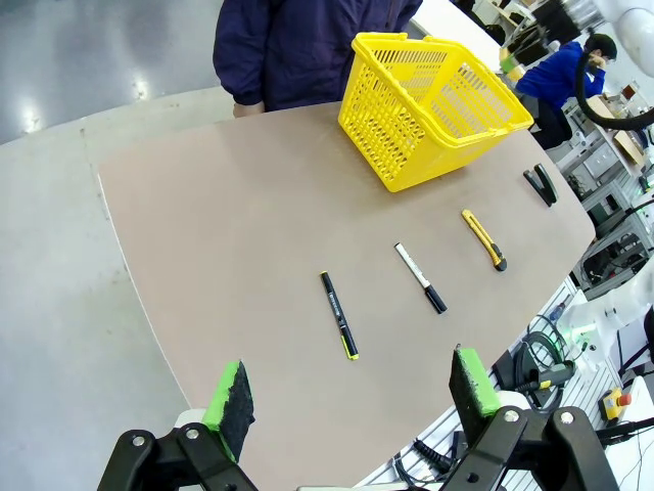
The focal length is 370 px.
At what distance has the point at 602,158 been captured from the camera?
119.25 inches

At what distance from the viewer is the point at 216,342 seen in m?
0.444

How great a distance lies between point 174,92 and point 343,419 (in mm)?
1890

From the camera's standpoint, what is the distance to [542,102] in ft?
7.571

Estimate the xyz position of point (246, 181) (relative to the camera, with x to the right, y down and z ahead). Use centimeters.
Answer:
(-12.3, -10.6, 56.9)

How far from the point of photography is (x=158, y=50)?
74.20 inches

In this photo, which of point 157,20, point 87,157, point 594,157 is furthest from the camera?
point 594,157

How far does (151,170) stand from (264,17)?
42.9cm

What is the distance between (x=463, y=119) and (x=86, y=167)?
1.528 metres

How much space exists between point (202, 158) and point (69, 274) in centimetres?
104.2

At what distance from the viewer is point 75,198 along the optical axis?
1.321 m

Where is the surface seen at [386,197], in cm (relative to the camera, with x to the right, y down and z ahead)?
(11.1, -9.2, 65.8)

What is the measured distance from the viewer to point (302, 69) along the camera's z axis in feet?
2.530

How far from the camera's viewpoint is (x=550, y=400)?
2.505ft

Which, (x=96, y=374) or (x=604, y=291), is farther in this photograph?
(x=604, y=291)

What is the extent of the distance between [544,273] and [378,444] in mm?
556

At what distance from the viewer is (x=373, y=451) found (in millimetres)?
445

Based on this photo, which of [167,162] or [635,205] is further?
[635,205]

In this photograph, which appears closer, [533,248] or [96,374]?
[533,248]

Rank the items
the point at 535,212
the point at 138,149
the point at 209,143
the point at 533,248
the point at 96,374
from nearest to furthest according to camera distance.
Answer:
the point at 138,149, the point at 209,143, the point at 533,248, the point at 535,212, the point at 96,374

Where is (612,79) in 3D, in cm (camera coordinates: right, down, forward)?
(294.6, -173.7, 267.0)

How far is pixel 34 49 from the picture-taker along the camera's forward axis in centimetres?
156.6

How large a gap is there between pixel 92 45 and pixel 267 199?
84.37 inches
